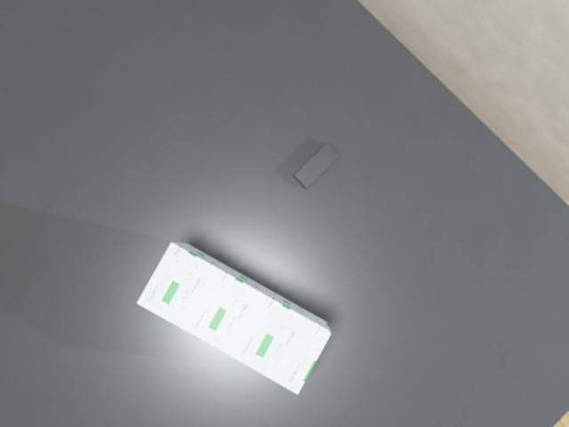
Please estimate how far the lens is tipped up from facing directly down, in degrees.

4

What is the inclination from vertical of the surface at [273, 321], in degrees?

90

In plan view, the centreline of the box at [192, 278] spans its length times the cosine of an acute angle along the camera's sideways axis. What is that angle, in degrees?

29

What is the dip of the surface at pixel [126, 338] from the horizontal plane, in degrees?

0

